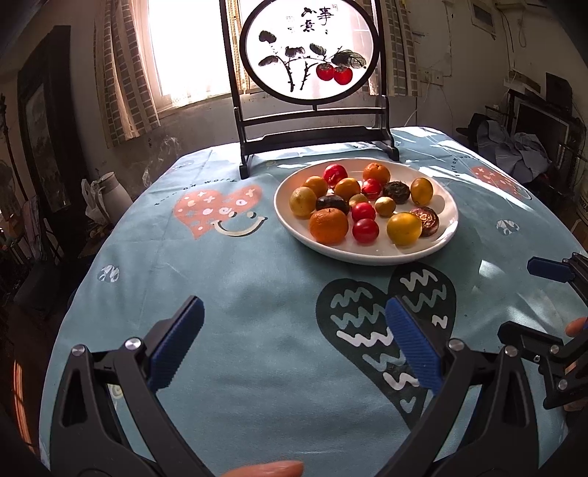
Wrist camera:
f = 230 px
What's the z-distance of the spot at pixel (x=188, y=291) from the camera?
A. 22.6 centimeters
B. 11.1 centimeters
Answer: A. 22.6 centimeters
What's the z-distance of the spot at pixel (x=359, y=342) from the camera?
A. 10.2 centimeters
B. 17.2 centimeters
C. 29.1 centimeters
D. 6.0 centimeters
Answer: B. 17.2 centimeters
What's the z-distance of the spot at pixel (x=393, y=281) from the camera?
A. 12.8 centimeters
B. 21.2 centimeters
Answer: B. 21.2 centimeters
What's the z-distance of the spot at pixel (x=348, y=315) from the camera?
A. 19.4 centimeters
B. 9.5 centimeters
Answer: A. 19.4 centimeters
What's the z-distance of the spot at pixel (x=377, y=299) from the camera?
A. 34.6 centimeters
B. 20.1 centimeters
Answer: B. 20.1 centimeters
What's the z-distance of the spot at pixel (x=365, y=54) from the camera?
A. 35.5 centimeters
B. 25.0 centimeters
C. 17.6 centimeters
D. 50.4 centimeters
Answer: A. 35.5 centimeters
